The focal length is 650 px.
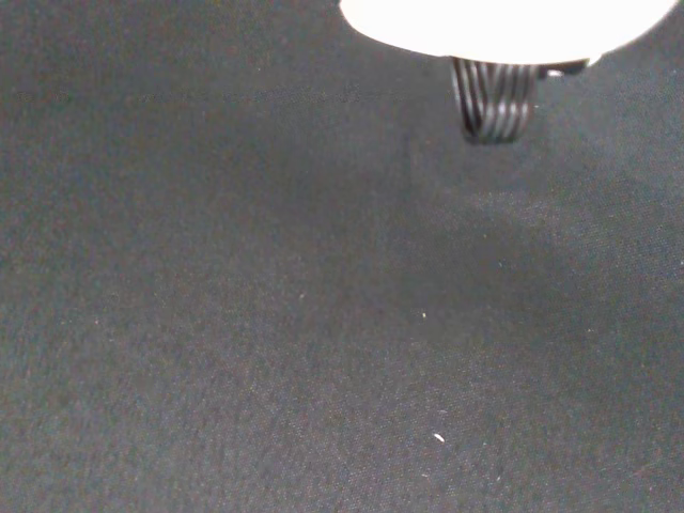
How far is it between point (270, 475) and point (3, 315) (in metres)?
0.098

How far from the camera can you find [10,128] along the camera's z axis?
211mm

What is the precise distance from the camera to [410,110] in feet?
0.663

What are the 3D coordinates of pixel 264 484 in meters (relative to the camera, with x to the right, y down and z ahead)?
(-0.024, 0.069, 0.199)

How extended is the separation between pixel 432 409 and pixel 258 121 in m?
0.104

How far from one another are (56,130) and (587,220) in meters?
0.167

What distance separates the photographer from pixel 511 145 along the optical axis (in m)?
0.199

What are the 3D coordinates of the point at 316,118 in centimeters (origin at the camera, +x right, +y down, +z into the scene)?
(-0.9, -4.4, 20.4)

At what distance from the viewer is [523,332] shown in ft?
0.643

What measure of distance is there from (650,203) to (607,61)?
0.147ft

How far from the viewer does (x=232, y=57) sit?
207 mm

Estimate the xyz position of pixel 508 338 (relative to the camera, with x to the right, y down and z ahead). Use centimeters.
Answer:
(4.9, 2.4, 19.6)

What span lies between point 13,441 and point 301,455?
0.296 ft

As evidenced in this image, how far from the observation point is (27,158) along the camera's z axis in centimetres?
21.0

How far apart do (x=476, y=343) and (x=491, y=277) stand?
0.067 feet

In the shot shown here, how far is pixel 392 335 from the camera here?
199mm

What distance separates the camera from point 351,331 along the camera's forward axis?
20.0 cm

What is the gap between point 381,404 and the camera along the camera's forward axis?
0.648 feet
